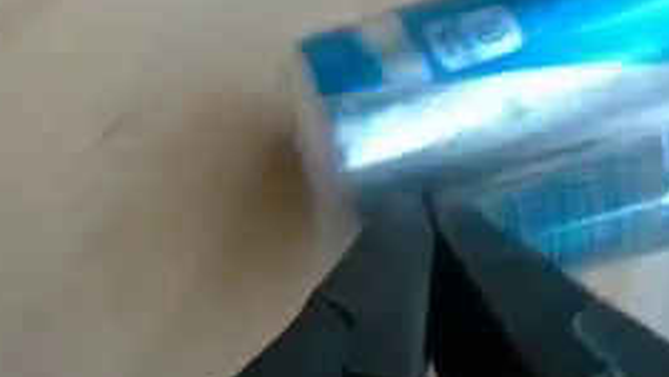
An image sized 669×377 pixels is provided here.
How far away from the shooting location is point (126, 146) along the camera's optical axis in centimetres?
12.3

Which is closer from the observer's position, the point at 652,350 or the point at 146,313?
the point at 652,350

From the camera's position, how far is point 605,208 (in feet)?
0.404

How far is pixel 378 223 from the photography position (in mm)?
96

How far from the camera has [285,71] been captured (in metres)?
0.154

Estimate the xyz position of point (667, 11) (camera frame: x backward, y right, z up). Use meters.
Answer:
(-0.123, 0.052, 0.028)

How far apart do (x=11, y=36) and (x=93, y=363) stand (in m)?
0.046

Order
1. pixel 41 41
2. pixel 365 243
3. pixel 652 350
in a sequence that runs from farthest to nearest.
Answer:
1. pixel 41 41
2. pixel 365 243
3. pixel 652 350

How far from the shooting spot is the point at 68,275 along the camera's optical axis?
11.3cm

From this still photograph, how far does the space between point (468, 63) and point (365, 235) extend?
4.3cm

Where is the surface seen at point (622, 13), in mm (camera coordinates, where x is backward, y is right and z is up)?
(-124, 45, 27)

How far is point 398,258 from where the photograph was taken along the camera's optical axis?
0.086m

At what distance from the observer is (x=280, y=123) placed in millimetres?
152

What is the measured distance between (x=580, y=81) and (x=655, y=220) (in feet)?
0.080

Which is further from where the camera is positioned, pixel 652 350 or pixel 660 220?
pixel 660 220

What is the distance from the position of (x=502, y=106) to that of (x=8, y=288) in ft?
0.241

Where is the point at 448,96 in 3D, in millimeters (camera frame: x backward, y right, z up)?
(-121, 17, 14)

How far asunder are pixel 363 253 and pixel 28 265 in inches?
1.91

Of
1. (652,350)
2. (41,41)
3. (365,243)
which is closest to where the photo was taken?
(652,350)

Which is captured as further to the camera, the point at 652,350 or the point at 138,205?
the point at 138,205

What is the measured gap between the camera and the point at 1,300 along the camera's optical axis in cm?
10.5

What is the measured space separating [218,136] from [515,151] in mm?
50

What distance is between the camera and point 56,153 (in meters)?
0.113
